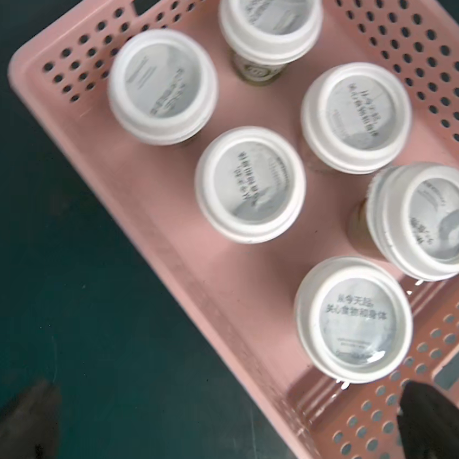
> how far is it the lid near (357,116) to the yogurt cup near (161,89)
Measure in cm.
13.1 cm
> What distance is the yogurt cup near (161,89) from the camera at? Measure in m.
0.235 m
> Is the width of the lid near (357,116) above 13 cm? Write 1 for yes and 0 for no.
0
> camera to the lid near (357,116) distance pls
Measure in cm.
24.6 cm
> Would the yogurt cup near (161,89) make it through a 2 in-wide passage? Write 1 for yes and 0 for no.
0
